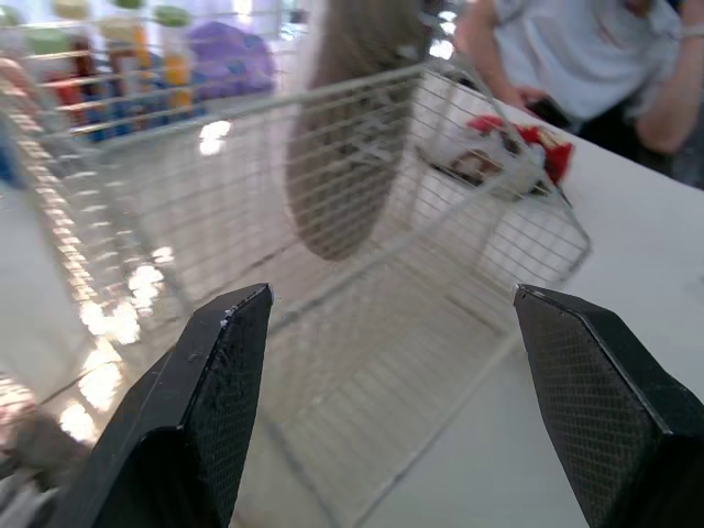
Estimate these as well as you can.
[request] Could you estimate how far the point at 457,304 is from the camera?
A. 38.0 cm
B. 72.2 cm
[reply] A
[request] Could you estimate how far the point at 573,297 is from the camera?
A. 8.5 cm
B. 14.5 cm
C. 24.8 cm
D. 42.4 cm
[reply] A
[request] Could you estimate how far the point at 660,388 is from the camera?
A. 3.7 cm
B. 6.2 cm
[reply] B
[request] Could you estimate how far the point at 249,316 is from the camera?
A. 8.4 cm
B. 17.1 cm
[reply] A
